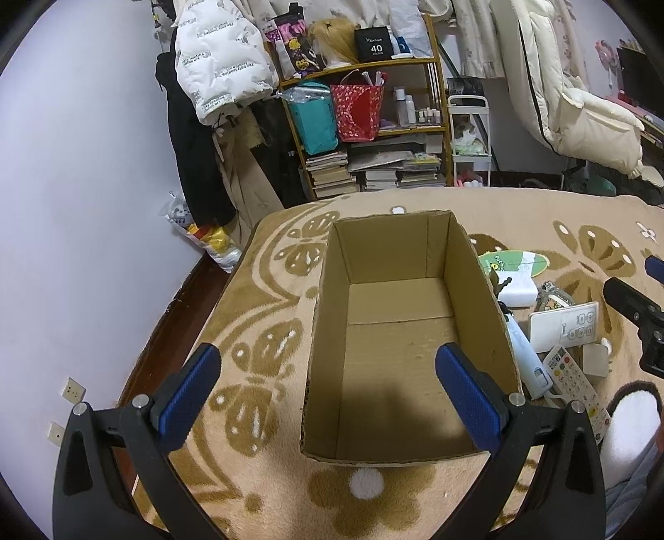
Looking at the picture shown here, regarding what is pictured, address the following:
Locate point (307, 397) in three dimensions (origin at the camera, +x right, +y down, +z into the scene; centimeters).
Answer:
(-1.4, 8.6, 15.9)

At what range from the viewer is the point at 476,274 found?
8.28 inches

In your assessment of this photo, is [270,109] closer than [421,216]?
No

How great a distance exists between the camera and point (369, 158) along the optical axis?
111.4 centimetres

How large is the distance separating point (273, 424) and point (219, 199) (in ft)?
3.209

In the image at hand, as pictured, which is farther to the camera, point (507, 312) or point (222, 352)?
point (222, 352)

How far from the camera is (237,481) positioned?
203 mm

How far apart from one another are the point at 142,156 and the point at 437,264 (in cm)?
119.0

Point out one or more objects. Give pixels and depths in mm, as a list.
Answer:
- open cardboard box (399,341): 287 mm

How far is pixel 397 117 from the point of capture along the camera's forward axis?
102.0cm

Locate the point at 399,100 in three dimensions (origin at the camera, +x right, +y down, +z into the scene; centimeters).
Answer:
(31.7, -77.2, 93.9)

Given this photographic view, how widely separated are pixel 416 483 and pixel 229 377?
27.0 cm

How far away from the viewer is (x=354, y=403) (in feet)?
0.802

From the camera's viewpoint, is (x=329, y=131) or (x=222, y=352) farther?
(x=329, y=131)

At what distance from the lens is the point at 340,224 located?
0.293 m

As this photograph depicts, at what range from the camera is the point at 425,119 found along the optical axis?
98.1cm

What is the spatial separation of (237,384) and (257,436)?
0.084 m

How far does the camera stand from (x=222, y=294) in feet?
1.546
